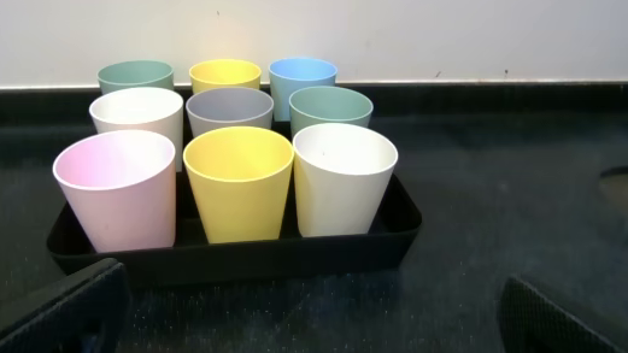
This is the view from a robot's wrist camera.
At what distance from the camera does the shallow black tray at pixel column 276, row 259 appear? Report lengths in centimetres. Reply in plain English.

In this image, the depth of the shallow black tray at pixel column 276, row 259 is roughly 27.4 centimetres.

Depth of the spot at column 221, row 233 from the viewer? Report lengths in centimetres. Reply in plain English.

The range from the camera to the spot at column 221, row 233 is 26.6 centimetres.

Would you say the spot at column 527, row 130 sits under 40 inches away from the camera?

yes

